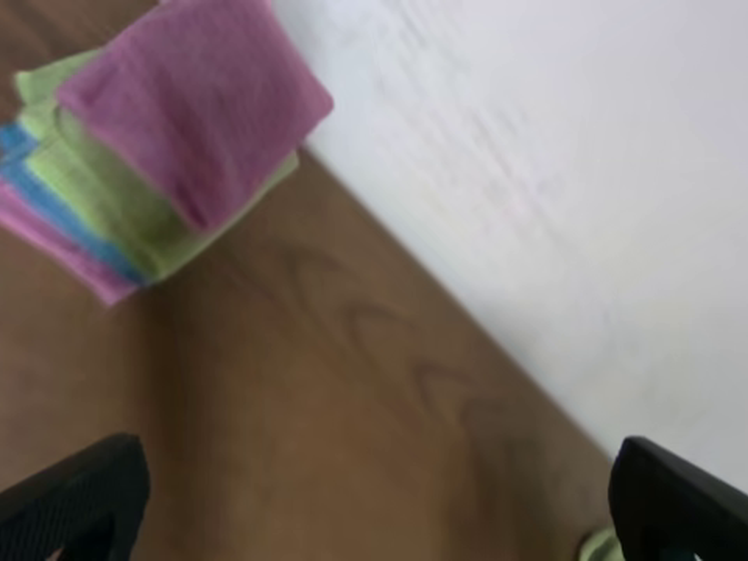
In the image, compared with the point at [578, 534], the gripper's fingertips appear higher.
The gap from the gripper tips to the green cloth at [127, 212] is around 248 millimeters.
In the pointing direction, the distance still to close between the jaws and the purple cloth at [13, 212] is 229 millimeters.
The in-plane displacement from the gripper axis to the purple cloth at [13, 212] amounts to 226 millimeters to the left and 27 millimeters down.
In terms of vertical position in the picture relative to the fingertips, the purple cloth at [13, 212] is further up.
